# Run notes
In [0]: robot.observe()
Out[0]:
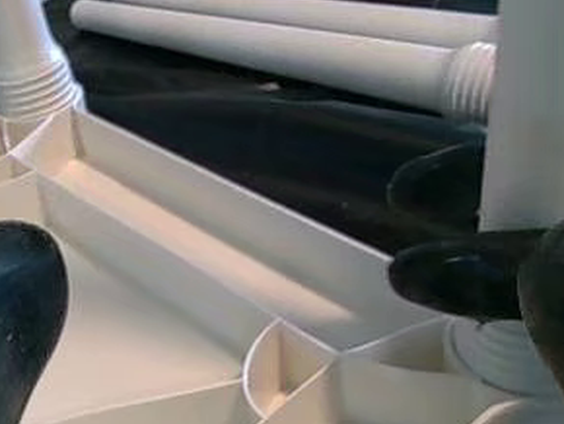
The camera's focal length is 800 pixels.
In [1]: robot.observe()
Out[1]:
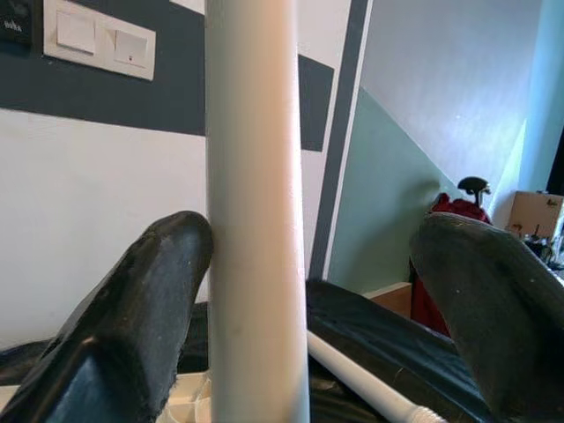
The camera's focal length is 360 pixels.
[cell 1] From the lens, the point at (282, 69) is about 99 mm away.
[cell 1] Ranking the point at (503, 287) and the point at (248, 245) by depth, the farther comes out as the point at (248, 245).
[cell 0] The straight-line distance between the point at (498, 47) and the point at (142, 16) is 382 mm.
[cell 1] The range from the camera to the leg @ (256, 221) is 96 mm.
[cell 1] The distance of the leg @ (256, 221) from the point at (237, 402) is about 47 mm.
